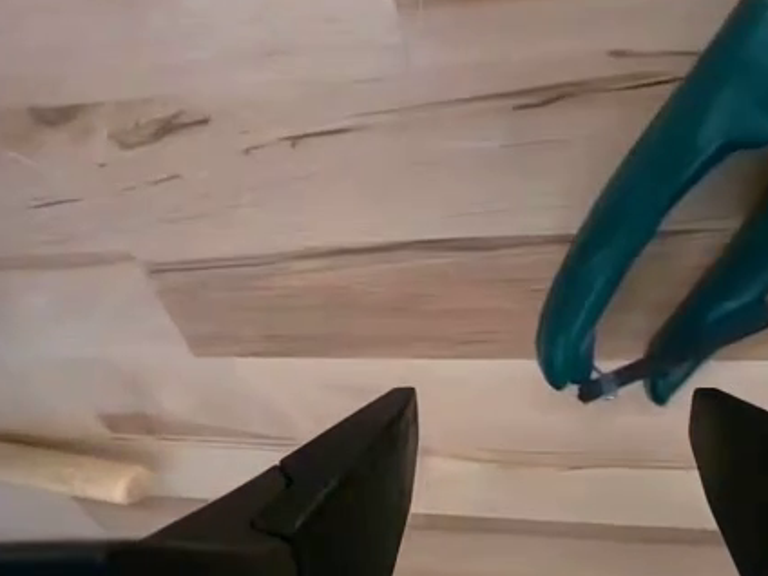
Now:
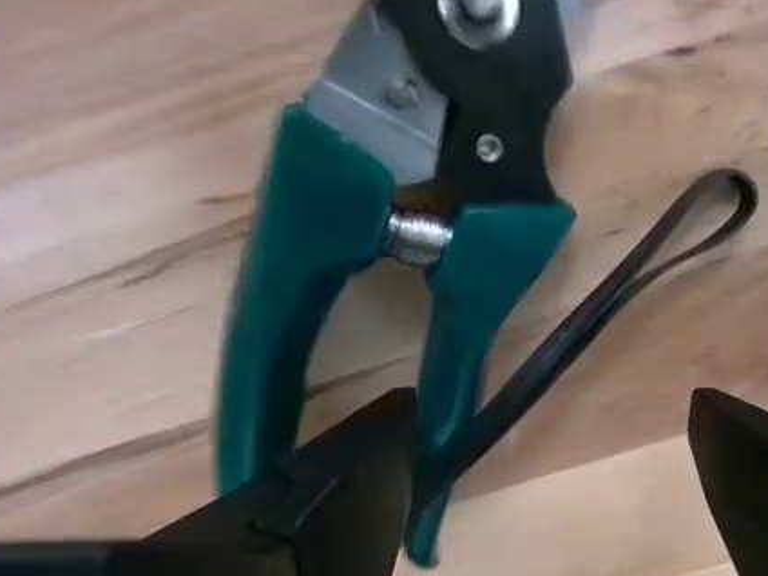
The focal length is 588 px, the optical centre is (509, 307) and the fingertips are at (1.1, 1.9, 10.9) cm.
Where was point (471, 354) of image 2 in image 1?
out of view
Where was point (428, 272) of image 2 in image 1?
out of view
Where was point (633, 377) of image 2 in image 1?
out of view
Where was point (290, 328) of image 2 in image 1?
[687, 181]
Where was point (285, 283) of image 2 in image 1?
[704, 143]
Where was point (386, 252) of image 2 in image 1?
out of view
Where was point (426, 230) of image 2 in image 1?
out of view
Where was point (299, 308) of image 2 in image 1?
[703, 167]
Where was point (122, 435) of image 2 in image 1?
[451, 232]
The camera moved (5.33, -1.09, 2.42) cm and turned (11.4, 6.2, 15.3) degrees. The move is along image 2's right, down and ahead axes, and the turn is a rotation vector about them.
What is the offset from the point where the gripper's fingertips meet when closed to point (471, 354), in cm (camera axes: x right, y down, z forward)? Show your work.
In image 1: out of view, so can't triangulate
Depth by eye ≈ 10.2 cm
Right of the camera = (x − centre x) × depth / focal length = (471 − 509) × 10.2 / 588 = -0.7 cm
Down from the camera = (y − centre y) × depth / focal length = (354 − 307) × 10.2 / 588 = 0.8 cm
From the fingertips = (right, down, depth) − fingertips = (-0.7, 0.8, 10.2) − (1.1, 1.9, 10.9) = (-1.8, -1.1, -0.7) cm
Between the fingers? maybe
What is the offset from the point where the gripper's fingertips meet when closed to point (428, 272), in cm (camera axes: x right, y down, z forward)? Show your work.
In image 1: out of view, so can't triangulate
Depth by eye ≈ 9.7 cm
Right of the camera = (x − centre x) × depth / focal length = (428 − 509) × 9.7 / 588 = -1.3 cm
Down from the camera = (y − centre y) × depth / focal length = (272 − 307) × 9.7 / 588 = -0.6 cm
From the fingertips = (right, down, depth) − fingertips = (-1.3, -0.6, 9.7) − (1.1, 1.9, 10.9) = (-2.4, -2.5, -1.2) cm
Between the fingers? no
